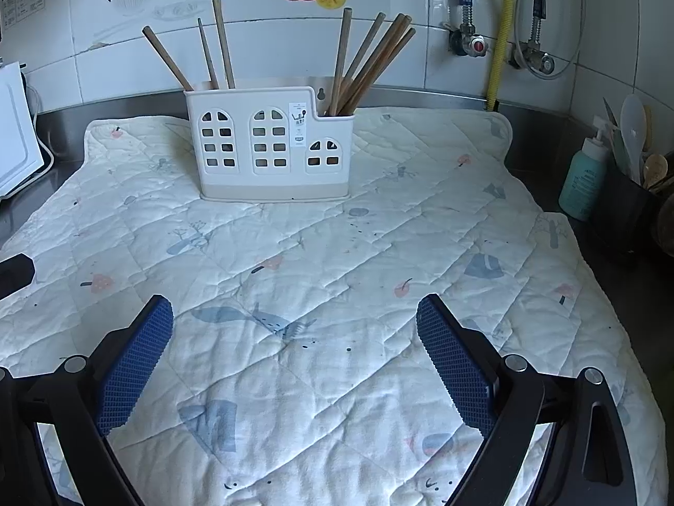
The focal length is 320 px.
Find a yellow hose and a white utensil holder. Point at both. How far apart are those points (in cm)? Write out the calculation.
Yellow hose: pixel (490, 92), depth ≈ 43.6 cm
White utensil holder: pixel (263, 141), depth ≈ 35.6 cm
Difference in the image plane ≈ 38.6 cm
Depth difference = 43.6 − 35.6 = 8.0 cm
Total distance = √(difference in the image plane² + depth difference²) = √(38.6² + 8.0²) = 39.4 cm
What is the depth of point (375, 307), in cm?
25.1
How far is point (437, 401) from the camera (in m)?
0.173
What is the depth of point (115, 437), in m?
0.150
